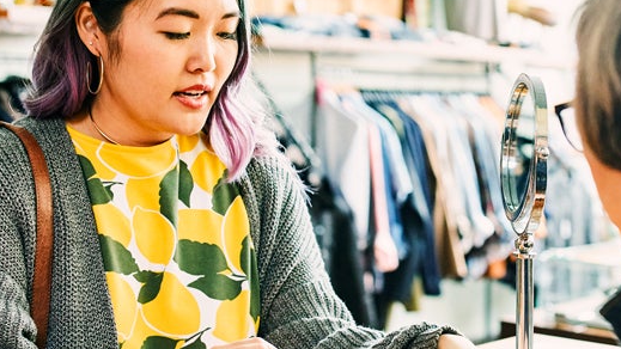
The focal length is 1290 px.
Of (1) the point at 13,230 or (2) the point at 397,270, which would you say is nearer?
(1) the point at 13,230

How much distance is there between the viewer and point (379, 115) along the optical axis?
17.6ft

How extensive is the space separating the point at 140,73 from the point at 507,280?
4.92 metres

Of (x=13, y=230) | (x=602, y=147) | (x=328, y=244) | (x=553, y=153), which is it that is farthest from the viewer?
(x=553, y=153)

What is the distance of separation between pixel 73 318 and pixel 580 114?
1.02 m

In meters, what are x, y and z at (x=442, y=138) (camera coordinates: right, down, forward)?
(0.56, -0.16, 5.48)

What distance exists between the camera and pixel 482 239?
553cm

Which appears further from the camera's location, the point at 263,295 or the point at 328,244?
the point at 328,244

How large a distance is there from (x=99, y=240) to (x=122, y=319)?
0.12m

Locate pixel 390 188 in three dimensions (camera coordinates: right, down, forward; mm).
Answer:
(326, 56, 5234)

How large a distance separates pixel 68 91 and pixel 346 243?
282cm

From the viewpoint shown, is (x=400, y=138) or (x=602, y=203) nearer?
(x=602, y=203)

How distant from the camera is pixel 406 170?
527 centimetres

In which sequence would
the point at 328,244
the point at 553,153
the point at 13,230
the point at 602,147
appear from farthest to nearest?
the point at 553,153 → the point at 328,244 → the point at 13,230 → the point at 602,147

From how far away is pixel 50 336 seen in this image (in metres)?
1.83

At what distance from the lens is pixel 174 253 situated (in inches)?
77.8

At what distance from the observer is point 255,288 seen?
2060 millimetres

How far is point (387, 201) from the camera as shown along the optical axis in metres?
5.18

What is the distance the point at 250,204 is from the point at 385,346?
37 cm

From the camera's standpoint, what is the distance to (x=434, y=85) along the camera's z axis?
622 centimetres

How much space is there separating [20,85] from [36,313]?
2.28 meters

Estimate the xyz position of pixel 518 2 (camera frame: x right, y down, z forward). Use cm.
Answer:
(105, -87, 649)

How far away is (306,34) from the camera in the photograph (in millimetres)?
5095
